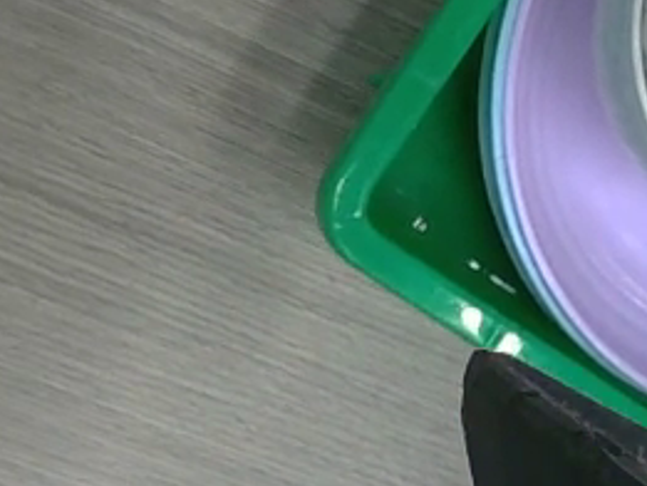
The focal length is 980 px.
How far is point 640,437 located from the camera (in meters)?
0.111

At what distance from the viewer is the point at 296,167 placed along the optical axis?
0.319 m

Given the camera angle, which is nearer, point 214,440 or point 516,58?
point 516,58

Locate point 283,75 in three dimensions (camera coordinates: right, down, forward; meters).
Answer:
(-0.013, -0.054, 0.314)

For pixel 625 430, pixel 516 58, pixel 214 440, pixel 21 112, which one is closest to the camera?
pixel 625 430

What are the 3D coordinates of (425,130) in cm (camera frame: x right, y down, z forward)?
(3.1, -3.5, 30.9)

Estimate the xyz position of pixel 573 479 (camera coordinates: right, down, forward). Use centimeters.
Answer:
(2.8, 2.7, 11.3)

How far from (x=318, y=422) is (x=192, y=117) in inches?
4.41

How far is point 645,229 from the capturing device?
30.2 cm

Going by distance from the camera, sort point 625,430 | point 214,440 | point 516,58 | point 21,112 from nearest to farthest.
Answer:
point 625,430, point 516,58, point 21,112, point 214,440

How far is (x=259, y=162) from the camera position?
12.45 inches

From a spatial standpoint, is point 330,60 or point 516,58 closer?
point 516,58

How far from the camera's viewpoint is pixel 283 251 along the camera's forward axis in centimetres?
32.3

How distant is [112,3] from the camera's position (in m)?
0.299

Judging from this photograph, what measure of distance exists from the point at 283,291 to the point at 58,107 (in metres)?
0.095

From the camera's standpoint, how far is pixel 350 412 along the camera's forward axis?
0.337m

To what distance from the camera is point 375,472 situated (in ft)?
1.122

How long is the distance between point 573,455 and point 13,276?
231mm

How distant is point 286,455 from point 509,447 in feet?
0.687

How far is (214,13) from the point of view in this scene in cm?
30.6

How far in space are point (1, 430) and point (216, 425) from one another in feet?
0.236

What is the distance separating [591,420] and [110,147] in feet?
0.720
